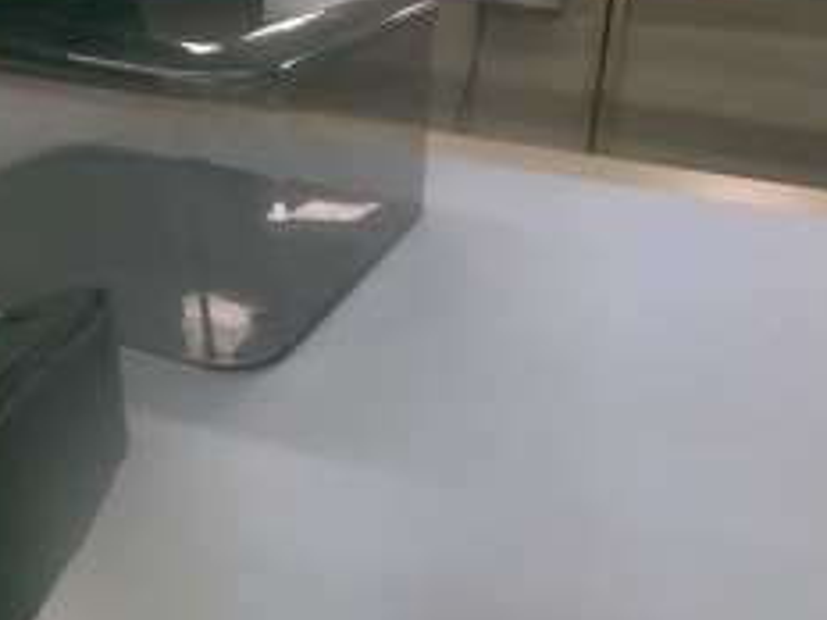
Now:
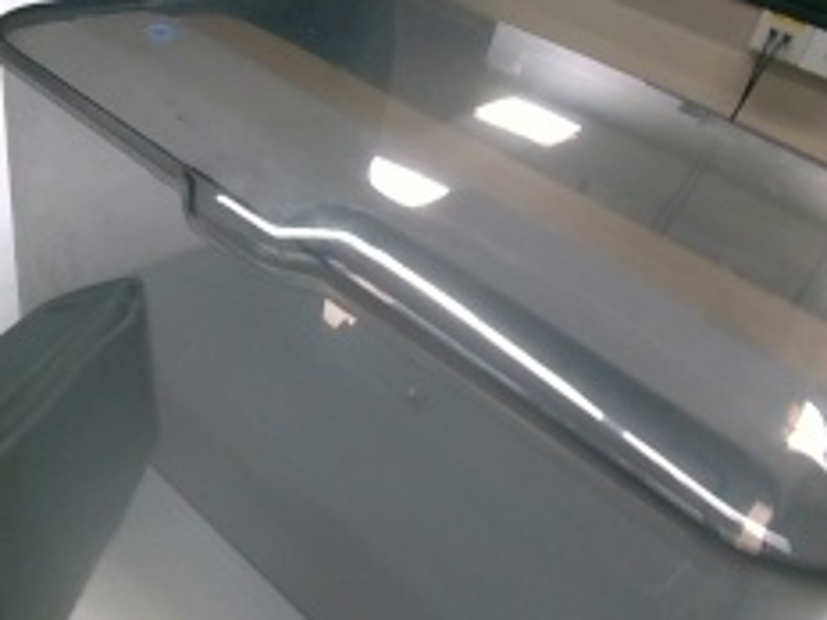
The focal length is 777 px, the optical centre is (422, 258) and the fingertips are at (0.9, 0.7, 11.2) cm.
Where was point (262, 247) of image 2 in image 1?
out of view
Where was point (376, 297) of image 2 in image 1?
[2, 62]
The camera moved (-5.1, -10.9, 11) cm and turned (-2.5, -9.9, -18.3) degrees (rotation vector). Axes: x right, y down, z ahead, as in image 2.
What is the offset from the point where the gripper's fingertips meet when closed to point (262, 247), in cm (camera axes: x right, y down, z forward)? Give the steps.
Same point in image 1: out of view, so can't triangulate
Depth by eye ≈ 15.0 cm
Right of the camera = (x - centre x) * depth / focal length = (262 - 422) * 15.0 / 777 = -3.1 cm
Down from the camera = (y - centre y) * depth / focal length = (247 - 258) * 15.0 / 777 = -0.2 cm
From the fingertips = (right, down, depth) - fingertips = (-3.1, -0.2, 15.0) - (0.9, 0.7, 11.2) = (-4.0, -0.9, 3.8) cm
If I closed now, would that point be between the fingertips? no
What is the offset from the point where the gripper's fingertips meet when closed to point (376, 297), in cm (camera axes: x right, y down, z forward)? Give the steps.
Same point in image 1: (2, 62)
Lens distortion: small
Corrected for the turn = (2, 62) rotated by (2.5, 9.9, 18.3) degrees = (237, -56)
Disparity in y = -56 - 297 = -353 px
Pixels from centre = -56 - 258 = -314 px
Depth = (focal length * move down - pixels from centre * move ahead) / disparity = (777 * (-10.9) - (-314) * 11) / (-353) = (-8469.3 - (-3454)) / (-353) = -5015.3 / (-353) = 14.2 cm
Right of the camera = (x - centre x) * depth / focal length = (376 - 422) * 14.2 / 777 = -0.8 cm
Down from the camera = (y - centre y) * depth / focal length = (297 - 258) * 14.2 / 777 = 0.7 cm
From the fingertips = (right, down, depth) - fingertips = (-0.8, 0.7, 14.2) - (0.9, 0.7, 11.2) = (-1.7, 0.0, 3.0) cm
If I closed now, would that point be between the fingertips? no
